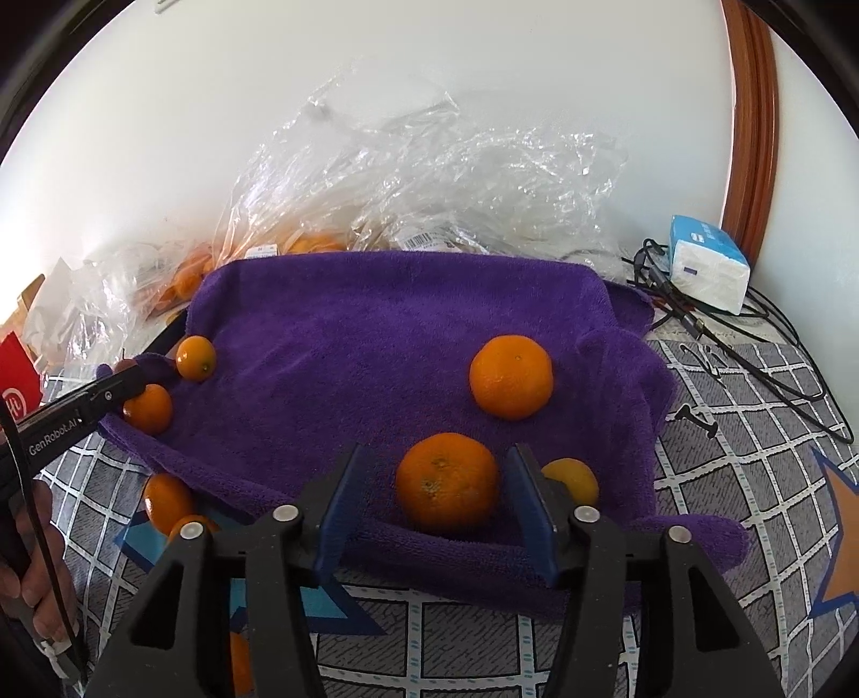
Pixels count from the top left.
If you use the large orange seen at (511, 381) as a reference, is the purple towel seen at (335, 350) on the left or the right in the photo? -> left
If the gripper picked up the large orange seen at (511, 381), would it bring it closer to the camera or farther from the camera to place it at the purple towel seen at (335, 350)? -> farther
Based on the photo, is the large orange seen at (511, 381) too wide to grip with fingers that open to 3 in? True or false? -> false
